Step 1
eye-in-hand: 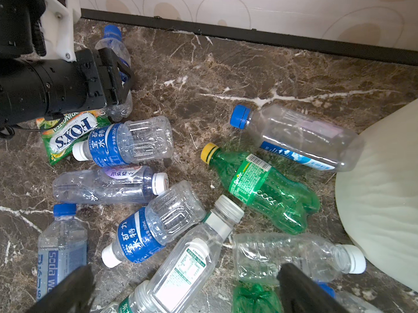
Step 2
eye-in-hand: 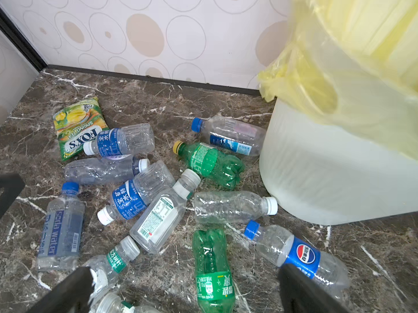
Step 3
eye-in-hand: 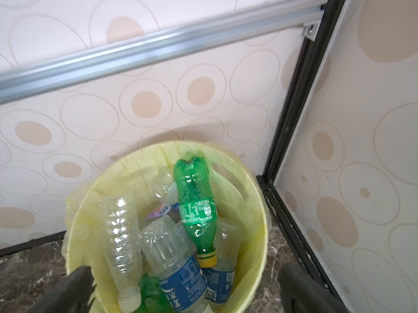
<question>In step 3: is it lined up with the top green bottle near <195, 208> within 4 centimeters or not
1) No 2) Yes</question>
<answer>1</answer>
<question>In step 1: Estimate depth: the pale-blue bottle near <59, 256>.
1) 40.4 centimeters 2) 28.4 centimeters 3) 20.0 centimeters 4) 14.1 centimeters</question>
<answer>2</answer>
